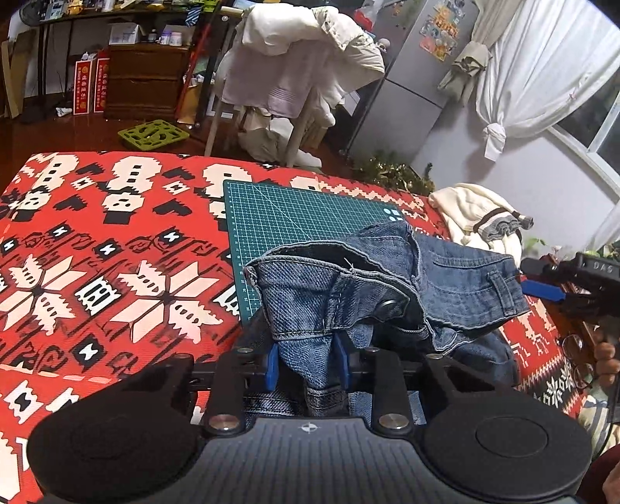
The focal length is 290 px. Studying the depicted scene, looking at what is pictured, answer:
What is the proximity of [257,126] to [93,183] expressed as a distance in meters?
1.43

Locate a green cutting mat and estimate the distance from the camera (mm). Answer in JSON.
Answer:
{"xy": [295, 221], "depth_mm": 348}

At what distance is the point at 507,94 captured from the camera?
104.6 centimetres

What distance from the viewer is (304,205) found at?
381mm

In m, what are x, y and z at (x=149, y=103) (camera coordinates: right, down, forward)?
(-0.929, -0.976, 1.282)

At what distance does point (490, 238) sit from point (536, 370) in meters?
0.24

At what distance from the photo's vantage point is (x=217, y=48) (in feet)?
3.69

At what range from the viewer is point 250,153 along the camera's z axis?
55.21 inches

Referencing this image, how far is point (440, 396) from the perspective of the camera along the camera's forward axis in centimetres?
6.7

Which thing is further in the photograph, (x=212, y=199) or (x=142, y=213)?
(x=212, y=199)

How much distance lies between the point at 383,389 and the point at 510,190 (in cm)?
167.5

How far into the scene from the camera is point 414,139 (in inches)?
67.01

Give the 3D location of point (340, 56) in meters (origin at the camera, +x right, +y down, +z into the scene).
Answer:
(0.104, -0.734, 0.784)

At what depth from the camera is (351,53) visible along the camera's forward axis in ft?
2.48

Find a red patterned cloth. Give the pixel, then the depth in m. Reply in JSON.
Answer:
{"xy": [97, 252], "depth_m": 0.217}

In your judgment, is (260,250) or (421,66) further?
(421,66)

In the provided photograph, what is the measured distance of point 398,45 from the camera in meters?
1.20

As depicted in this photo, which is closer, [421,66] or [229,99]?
[229,99]

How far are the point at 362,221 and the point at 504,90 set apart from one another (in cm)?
148.3
